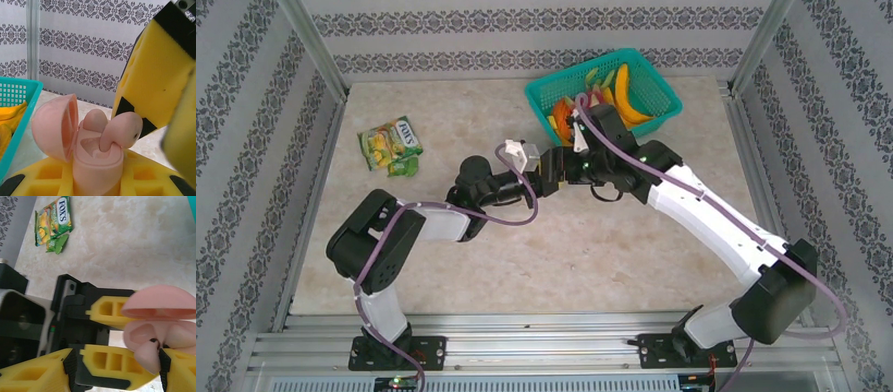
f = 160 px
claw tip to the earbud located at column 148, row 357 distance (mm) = 18
